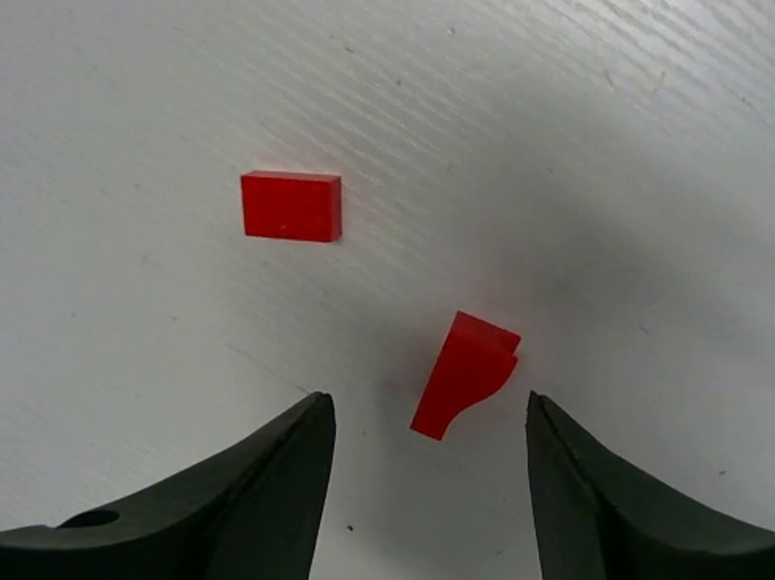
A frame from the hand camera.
Which way, and how far, should the hand shift sideways to be centered on the flat red tile at (292, 206) (centimetres)? Answer in a sentence.
Answer:
Measured left/right from the fingertips, the flat red tile at (292, 206) sits 3.6 centimetres left.
